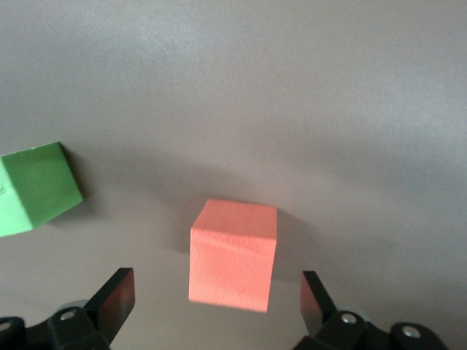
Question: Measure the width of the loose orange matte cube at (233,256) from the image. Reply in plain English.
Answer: Probably around 2.3in.

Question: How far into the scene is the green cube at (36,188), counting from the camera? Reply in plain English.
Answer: Somewhere near 8.7in.

